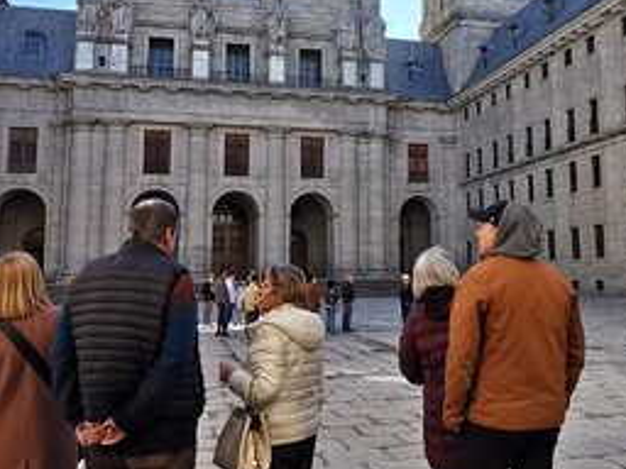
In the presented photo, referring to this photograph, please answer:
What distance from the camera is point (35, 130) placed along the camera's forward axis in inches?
1582

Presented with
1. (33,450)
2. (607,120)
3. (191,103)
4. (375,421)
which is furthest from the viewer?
(191,103)

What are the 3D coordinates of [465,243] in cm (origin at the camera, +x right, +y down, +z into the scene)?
(930, 50, 4093)

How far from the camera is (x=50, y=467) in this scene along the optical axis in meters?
3.56

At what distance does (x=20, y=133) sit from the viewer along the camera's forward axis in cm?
4003

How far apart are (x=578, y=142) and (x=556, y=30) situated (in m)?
5.89

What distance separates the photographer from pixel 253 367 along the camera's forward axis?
142 inches

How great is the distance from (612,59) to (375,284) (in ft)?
56.3

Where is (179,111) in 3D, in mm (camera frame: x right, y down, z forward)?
(-6712, -6595, 39389)

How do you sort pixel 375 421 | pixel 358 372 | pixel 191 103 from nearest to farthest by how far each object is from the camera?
pixel 375 421 < pixel 358 372 < pixel 191 103

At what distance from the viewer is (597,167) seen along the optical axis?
3055 cm

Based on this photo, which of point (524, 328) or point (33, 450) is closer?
point (524, 328)

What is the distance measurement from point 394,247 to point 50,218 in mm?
18362

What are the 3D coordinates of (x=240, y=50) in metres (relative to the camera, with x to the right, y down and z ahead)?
(-3.73, -10.56, 41.63)

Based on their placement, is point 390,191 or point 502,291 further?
point 390,191

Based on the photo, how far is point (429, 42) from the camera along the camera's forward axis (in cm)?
4935

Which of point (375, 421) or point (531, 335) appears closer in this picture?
point (531, 335)

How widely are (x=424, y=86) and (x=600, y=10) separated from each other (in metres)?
17.2

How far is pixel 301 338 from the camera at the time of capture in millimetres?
3567

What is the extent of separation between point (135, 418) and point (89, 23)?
4008 cm

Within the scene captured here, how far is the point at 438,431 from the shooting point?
351 cm

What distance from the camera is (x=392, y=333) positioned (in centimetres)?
1929

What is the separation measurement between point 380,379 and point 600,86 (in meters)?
24.1
